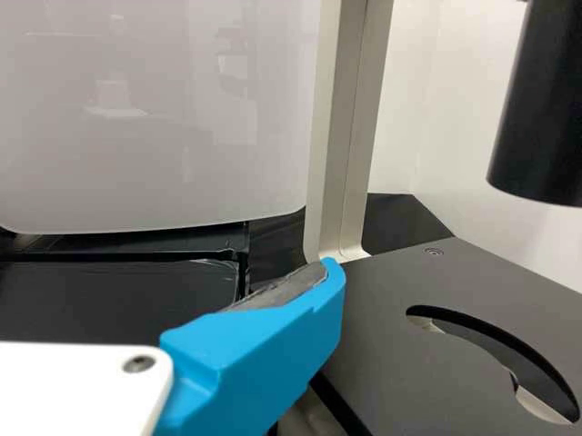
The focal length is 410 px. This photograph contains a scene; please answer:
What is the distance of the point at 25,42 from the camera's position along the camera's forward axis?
0.32 metres

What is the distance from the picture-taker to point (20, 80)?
33.4 cm

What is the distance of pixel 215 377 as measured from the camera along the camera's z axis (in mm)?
66
